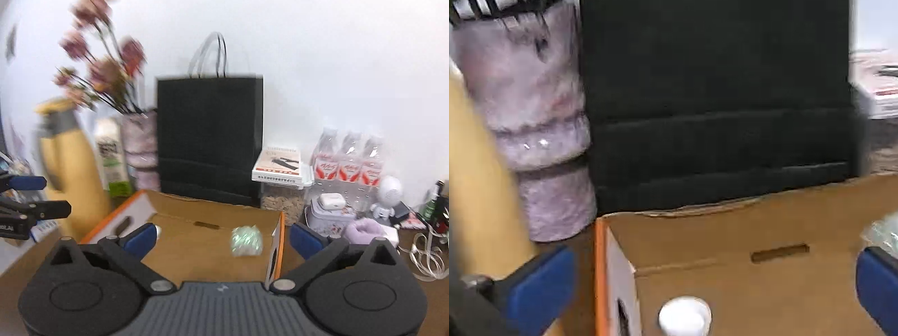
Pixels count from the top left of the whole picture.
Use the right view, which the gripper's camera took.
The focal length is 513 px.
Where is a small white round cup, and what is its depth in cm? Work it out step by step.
Pixel: (685, 320)
Edge pixels: (657, 322), (711, 322)
Size in the image = 711 - 657 = 54 px
Physical size ≈ 4.3 cm
Distance = focal length * physical size / size in the image = 513 * 4.3 / 54 = 40.9 cm
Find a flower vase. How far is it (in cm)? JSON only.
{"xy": [534, 104], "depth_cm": 44.2}
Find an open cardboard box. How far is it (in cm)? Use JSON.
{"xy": [771, 234], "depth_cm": 46.8}
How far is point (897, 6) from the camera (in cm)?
57.8
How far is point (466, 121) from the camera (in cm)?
24.0
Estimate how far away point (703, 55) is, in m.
0.46
